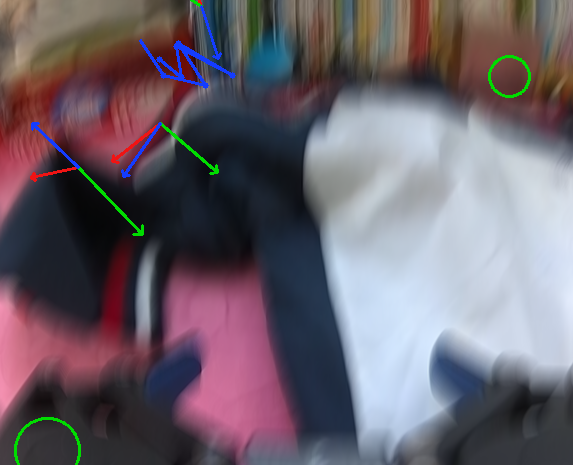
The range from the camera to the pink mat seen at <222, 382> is 0.173 m.
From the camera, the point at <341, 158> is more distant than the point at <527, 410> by 0.171 m.
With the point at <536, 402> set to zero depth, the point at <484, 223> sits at 0.157 m.
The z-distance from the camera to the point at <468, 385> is 0.098 m.
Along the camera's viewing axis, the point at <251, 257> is 0.245 m out.
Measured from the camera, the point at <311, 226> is 0.244 m away.
